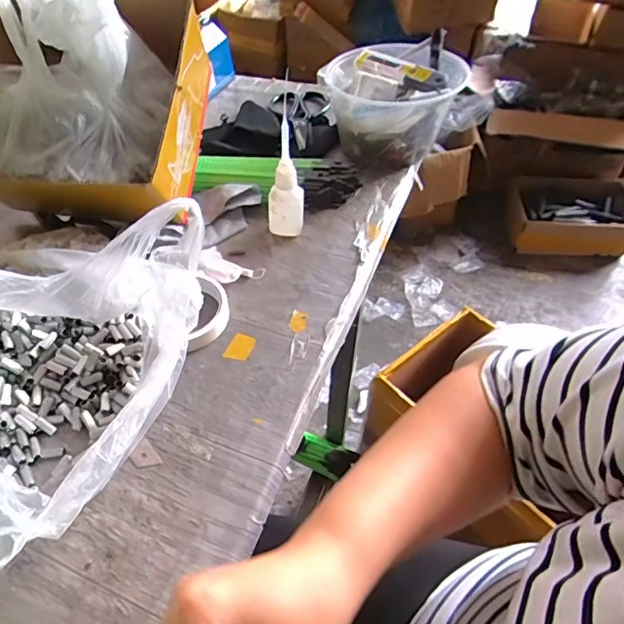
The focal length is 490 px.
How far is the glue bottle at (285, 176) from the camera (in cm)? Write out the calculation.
Edge pixels: (286, 90), (286, 238)
Real span ≈ 15.0 cm
Apparent span = 238 - 90 = 148 px
Depth = focal length · real span / apparent span = 490 · 15.0 / 148 = 49.7 cm
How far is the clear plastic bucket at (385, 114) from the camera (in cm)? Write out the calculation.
Edge pixels: (317, 81), (468, 81)
Real span ≈ 17.8 cm
Apparent span = 468 - 317 = 151 px
Depth = focal length · real span / apparent span = 490 · 17.8 / 151 = 57.8 cm
